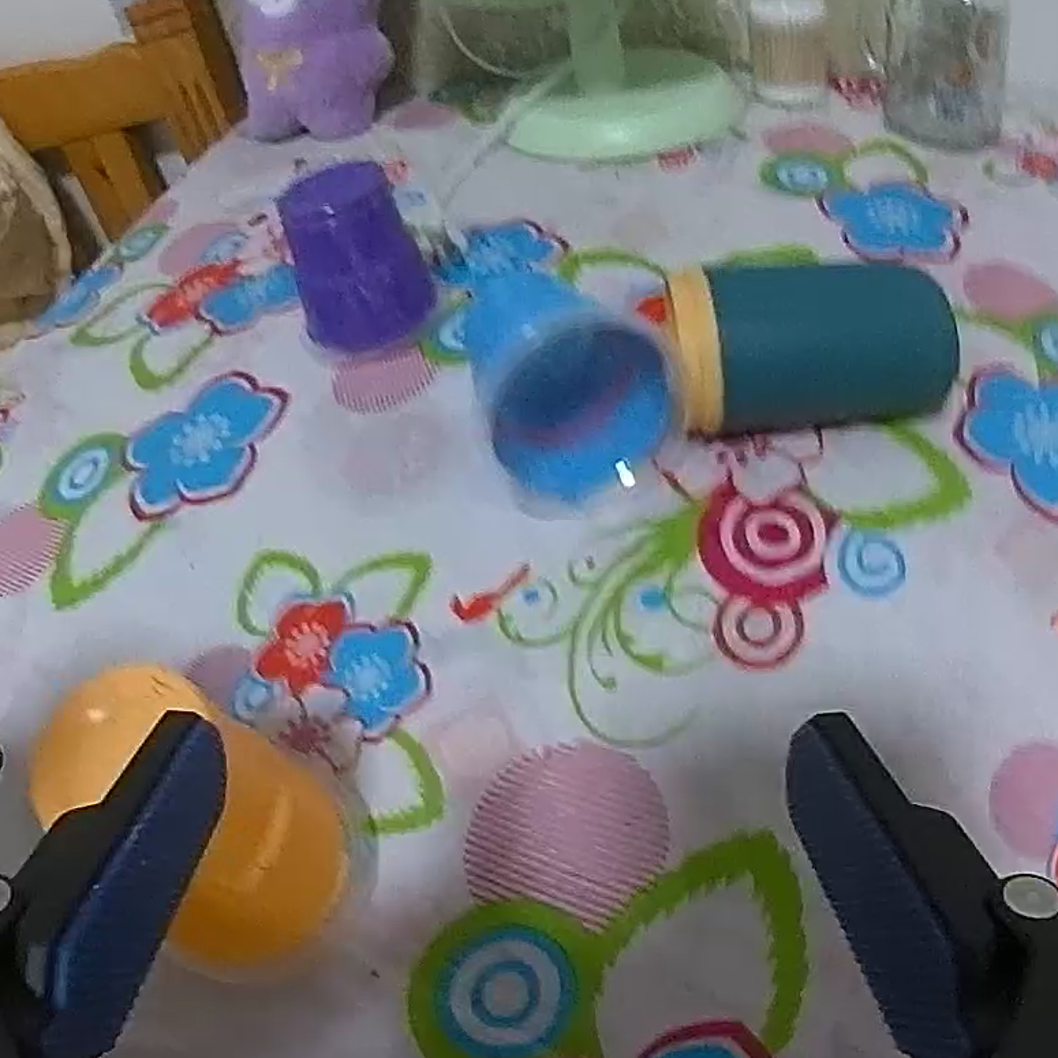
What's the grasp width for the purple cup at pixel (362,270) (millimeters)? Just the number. 57
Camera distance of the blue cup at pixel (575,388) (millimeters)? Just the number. 340
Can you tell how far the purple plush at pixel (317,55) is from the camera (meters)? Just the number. 0.57
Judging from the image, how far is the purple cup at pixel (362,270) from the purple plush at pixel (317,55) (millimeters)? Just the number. 318
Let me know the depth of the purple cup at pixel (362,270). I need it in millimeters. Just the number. 368
